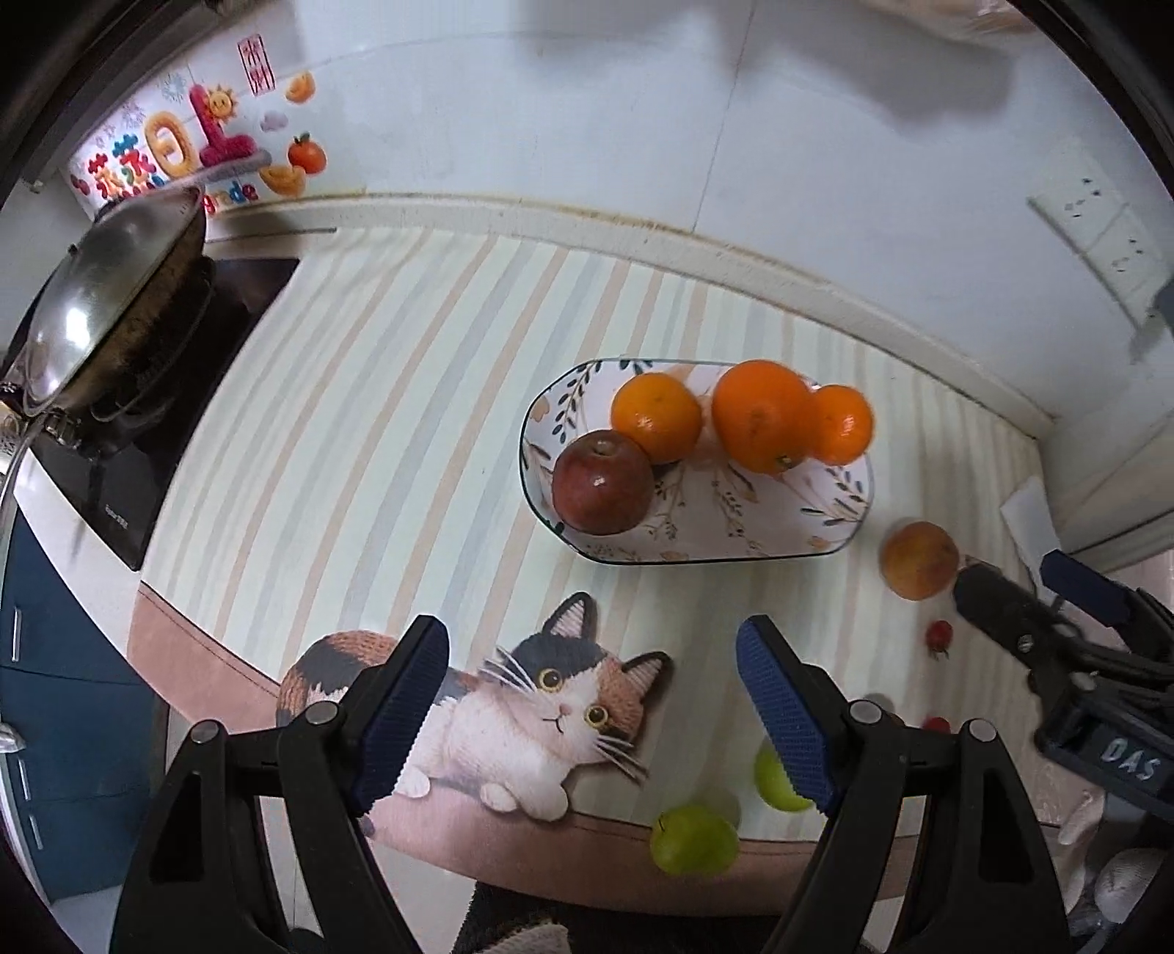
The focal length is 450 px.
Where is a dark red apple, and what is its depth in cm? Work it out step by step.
Position in the image: (601, 488)
Edges: (603, 430), (603, 535)
Apparent span = 535 - 430 = 105 px
True span ≈ 6.3 cm
Depth = focal length × true span / apparent span = 450 × 6.3 / 105 = 27.0 cm
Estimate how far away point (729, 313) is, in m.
0.395
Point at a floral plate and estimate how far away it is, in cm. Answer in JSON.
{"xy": [711, 508], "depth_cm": 32.1}
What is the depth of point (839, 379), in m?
0.380
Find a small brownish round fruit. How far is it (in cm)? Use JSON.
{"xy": [919, 558], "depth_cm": 27.3}
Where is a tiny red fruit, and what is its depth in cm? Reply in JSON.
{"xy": [939, 634], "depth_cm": 28.4}
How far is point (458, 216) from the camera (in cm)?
39.7
